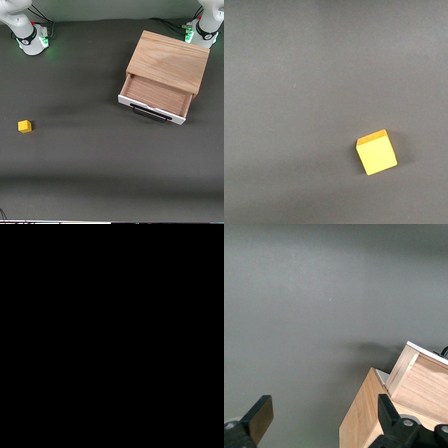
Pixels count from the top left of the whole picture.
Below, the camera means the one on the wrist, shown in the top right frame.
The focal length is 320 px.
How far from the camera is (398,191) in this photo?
53.6 cm

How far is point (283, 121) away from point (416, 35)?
0.255 meters

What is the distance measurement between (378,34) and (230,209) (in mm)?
395

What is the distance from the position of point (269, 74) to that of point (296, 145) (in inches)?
4.87

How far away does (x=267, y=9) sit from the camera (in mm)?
516

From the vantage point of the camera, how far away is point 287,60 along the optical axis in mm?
524

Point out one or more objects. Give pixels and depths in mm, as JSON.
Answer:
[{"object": "block", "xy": [376, 154], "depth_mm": 480}]

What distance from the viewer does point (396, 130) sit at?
1.711ft

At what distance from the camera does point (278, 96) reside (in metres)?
0.533

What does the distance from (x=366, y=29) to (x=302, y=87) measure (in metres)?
0.138

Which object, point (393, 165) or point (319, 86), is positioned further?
point (319, 86)

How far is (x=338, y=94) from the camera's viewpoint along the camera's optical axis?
523 millimetres

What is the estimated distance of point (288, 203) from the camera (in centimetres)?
55.9

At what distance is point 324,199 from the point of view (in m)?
0.552

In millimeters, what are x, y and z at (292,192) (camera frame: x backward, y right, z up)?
(-555, -75, -141)

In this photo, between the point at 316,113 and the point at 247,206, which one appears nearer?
the point at 316,113

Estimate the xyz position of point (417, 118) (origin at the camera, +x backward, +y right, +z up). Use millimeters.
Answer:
(-515, 135, -10)

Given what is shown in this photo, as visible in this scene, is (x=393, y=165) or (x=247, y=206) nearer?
(x=393, y=165)
